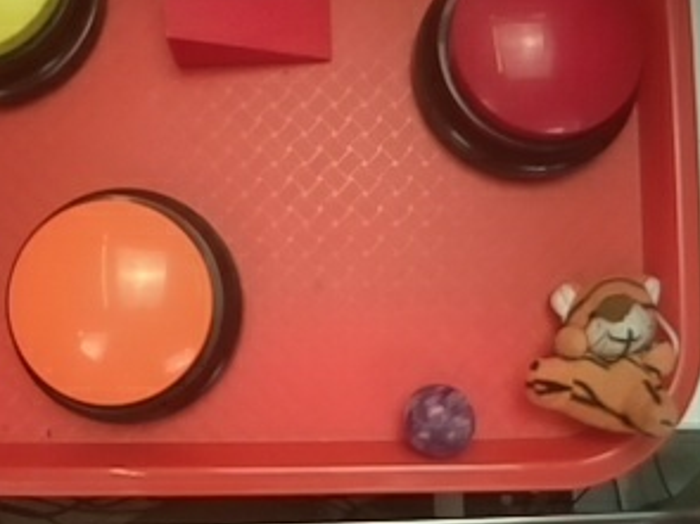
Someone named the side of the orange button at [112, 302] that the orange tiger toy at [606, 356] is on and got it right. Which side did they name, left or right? right
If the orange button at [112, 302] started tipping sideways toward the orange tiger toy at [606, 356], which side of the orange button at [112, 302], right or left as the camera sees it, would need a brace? right
